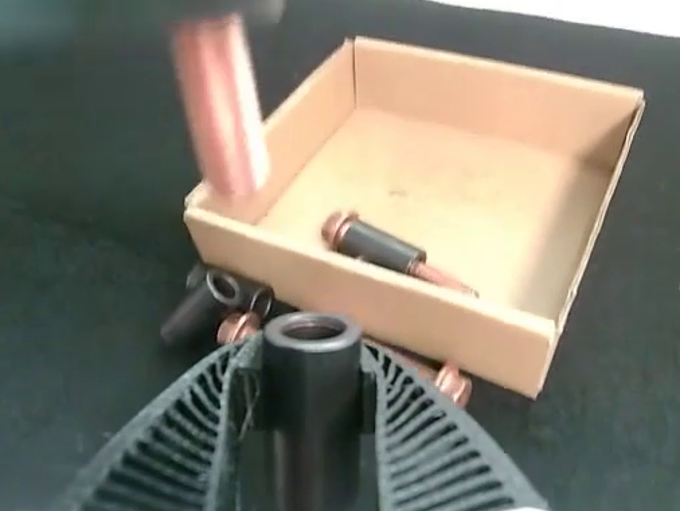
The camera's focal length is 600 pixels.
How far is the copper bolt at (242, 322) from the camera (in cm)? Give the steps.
Physical size ≈ 1.7 cm
Edges: (217, 335), (257, 316)
Size in the image = √((257 − 217)² + (335 − 316)²) = 44 px
Distance from the camera = focal length × physical size ÷ size in the image = 600 × 1.7 ÷ 44 = 23.2 cm
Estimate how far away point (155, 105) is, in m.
0.374
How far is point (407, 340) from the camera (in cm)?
23.4
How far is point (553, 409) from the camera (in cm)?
22.1
